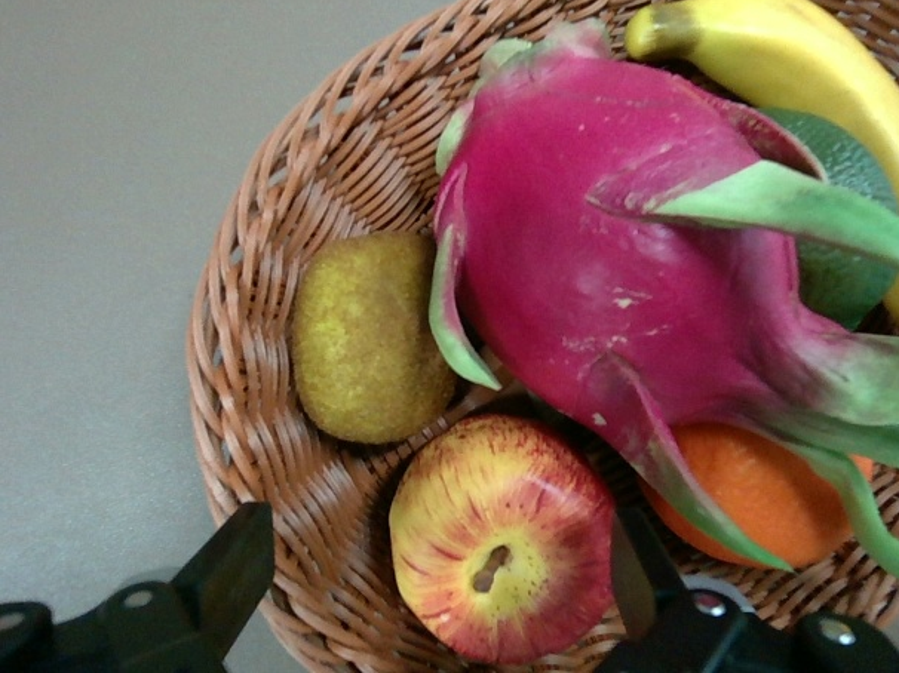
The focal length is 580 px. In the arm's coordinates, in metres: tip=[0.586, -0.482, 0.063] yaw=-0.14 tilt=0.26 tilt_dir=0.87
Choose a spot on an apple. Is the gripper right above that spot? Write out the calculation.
Apple: pixel (500, 556)
Where the gripper would land: (443, 540)
Gap right in the picture ≈ 0.017 m
Gap up in the picture ≈ -0.007 m
Picture right, in the arm's axes = (cos(yaw), sin(yaw)) = (cos(-0.14), sin(-0.14)) = (0.990, -0.140)
Picture up, in the arm's axes = (-sin(yaw), cos(yaw)) = (0.140, 0.990)
Move = gap right · picture right + gap up · picture up = 0.017 · (0.990, -0.140) + (-0.007) · (0.140, 0.990) = (0.016, -0.009) m
New position = tip + move = (0.586, -0.482) + (0.016, -0.009) = (0.602, -0.491) m
Distance to move = √(0.016² + (-0.009)²) = 0.018 m
Lined up (within 0.02 m)? 0.018 < 0.02, so yes
